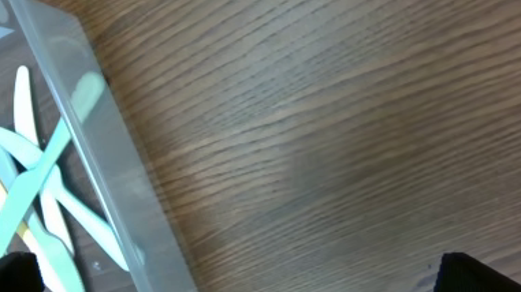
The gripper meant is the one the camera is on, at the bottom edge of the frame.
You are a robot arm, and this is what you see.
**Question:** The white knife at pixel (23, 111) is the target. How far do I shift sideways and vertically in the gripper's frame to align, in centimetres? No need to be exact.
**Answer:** left 18 / down 8

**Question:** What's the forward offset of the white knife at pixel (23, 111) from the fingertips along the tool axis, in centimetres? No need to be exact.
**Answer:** 28

